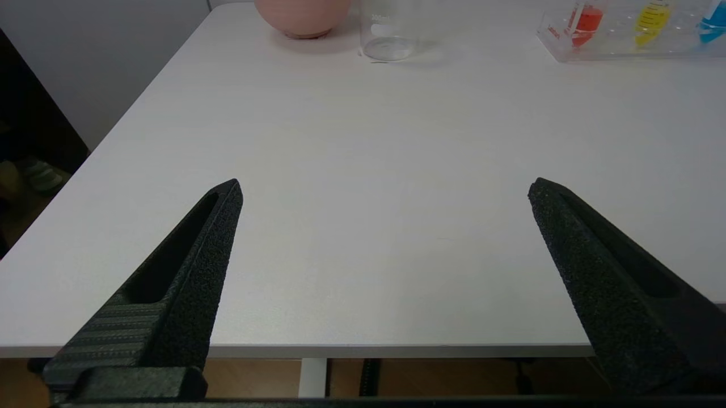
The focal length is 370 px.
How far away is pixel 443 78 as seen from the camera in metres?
0.414

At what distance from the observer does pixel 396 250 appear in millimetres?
256

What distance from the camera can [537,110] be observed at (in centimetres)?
36.4

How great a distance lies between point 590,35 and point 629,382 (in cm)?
45.4

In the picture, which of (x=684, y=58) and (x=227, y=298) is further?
(x=684, y=58)

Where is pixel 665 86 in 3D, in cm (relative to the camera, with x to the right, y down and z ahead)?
(32.5, -12.2, 38.5)

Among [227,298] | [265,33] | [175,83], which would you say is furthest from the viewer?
[265,33]

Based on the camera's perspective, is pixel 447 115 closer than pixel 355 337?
No

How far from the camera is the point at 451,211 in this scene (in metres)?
0.279

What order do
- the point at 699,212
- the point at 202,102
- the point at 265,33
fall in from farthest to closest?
the point at 265,33, the point at 202,102, the point at 699,212

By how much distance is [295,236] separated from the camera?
0.883 feet

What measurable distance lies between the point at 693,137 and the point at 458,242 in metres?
0.255

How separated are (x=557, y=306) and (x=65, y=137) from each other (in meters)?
1.144

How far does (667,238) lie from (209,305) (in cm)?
30.1

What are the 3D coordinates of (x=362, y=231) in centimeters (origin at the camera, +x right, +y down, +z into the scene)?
(0.2, 2.2, 27.0)

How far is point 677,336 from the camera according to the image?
6.5 centimetres

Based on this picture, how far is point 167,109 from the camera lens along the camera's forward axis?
0.395 meters

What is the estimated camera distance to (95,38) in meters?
0.696

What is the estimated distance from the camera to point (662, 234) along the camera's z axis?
25.6cm

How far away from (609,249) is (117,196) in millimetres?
344

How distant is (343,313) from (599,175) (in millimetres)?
236

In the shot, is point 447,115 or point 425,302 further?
point 447,115

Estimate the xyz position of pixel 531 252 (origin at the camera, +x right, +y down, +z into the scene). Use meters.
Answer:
(0.118, 0.035, 0.251)
